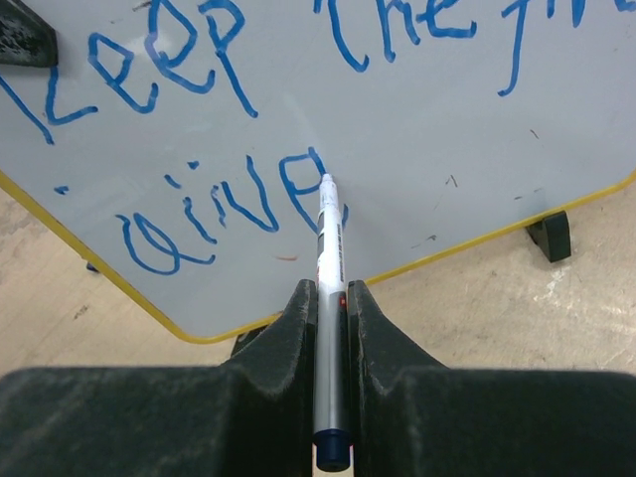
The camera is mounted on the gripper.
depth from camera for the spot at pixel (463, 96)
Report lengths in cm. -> 19.4 cm
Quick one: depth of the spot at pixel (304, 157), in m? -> 0.202 m
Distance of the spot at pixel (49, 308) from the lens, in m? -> 0.367 m
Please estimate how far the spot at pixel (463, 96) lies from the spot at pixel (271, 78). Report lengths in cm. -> 8.7 cm
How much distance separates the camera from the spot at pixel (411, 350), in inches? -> 3.5 in
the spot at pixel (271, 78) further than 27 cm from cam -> no
